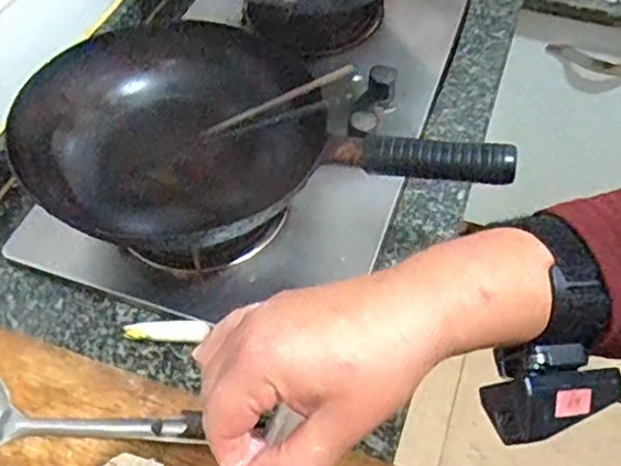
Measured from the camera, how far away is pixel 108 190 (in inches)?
25.14

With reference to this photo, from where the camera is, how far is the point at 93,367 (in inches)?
23.58

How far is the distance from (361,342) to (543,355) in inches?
3.82

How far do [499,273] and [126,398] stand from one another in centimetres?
41.6

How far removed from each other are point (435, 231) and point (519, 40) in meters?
0.524

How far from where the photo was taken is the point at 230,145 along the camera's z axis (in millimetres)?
687

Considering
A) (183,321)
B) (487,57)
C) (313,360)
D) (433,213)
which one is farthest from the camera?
(487,57)

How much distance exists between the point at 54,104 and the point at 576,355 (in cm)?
51.9

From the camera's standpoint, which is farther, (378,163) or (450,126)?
(450,126)

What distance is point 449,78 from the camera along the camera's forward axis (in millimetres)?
873

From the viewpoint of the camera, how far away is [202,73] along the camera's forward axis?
70.9 centimetres

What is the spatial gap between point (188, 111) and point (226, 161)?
0.238 ft

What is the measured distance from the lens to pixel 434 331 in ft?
0.876

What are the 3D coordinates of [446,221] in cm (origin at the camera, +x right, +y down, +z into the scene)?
(15.4, -1.2, 72.6)

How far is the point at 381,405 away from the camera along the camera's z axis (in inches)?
10.27

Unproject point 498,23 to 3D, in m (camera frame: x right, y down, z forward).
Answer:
(0.273, -0.304, 0.931)

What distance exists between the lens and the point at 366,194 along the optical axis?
2.513ft

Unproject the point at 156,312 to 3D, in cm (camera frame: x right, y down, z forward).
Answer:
(-15.6, 8.1, 66.2)

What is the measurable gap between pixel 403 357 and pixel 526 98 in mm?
1051

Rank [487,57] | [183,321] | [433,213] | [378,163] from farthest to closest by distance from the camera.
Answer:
[487,57] > [433,213] > [183,321] > [378,163]

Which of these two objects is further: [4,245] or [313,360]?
[4,245]

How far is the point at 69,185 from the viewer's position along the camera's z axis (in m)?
0.615

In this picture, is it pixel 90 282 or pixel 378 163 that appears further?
pixel 90 282
